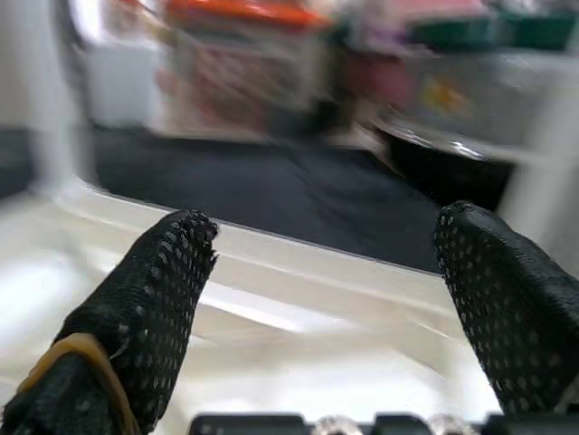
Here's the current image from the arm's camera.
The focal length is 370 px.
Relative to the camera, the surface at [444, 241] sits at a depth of 0.10 m.
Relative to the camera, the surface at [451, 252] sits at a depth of 0.09 m.
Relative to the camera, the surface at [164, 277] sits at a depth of 0.07 m.
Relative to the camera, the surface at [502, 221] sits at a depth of 0.08 m.
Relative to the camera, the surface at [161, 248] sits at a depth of 0.07 m.
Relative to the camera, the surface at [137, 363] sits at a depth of 0.06 m.
